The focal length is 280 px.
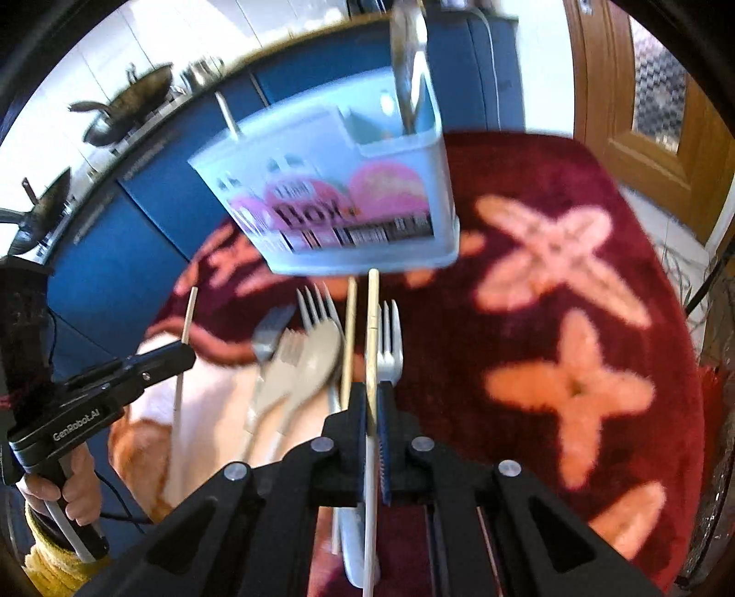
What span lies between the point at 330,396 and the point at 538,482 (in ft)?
0.441

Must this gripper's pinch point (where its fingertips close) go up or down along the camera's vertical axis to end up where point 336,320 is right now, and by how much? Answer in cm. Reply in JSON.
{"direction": "up", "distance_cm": 3.5}

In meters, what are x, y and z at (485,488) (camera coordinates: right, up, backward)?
(0.033, -0.048, -0.064)

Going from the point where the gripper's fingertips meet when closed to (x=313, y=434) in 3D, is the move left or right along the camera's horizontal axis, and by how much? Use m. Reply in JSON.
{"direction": "left", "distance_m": 0.036}

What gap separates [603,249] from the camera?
0.552 feet

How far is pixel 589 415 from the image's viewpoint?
0.375 ft

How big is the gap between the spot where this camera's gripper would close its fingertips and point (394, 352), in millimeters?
50

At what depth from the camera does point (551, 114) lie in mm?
905

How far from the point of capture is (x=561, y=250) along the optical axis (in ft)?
0.597

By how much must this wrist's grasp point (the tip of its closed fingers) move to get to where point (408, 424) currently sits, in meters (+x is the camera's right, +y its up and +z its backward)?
(0.013, 0.000, 0.036)

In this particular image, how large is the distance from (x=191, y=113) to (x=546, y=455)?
0.758 metres

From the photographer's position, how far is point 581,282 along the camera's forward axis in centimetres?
16.2

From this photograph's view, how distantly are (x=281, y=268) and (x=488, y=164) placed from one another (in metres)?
0.261

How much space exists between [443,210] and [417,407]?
0.129m

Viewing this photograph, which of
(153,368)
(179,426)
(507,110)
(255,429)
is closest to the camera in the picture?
(153,368)

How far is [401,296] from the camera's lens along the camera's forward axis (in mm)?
204

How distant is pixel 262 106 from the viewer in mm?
487

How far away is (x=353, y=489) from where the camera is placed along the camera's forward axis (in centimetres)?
6.7

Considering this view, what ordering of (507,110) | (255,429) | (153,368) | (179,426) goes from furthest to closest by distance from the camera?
1. (507,110)
2. (179,426)
3. (255,429)
4. (153,368)

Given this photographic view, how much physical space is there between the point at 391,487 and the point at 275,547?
37mm

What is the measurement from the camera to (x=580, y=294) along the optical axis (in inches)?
6.17

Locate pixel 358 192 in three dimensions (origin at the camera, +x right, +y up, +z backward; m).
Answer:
(-0.006, 0.082, -0.170)

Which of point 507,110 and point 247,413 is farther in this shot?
point 507,110

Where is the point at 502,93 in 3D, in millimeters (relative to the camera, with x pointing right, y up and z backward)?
(612, 1025, -864)

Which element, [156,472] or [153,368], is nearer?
[153,368]

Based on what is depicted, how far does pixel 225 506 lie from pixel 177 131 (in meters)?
0.684
